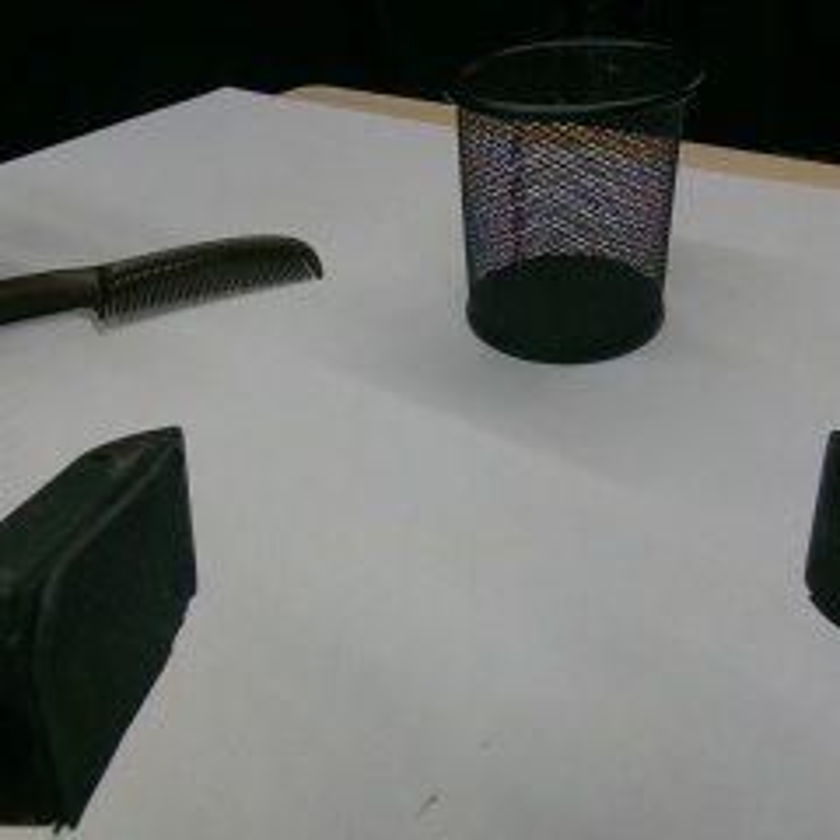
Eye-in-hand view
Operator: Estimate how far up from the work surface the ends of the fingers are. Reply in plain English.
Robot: The fingertips are 9.7 cm off the work surface.
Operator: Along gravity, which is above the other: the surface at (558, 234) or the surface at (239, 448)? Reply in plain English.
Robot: The one that's higher is the surface at (558, 234).
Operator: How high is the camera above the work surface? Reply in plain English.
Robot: The camera is 17.3 cm above the work surface.
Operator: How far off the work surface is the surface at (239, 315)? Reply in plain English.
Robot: The surface at (239, 315) is 0.0 cm above the work surface.
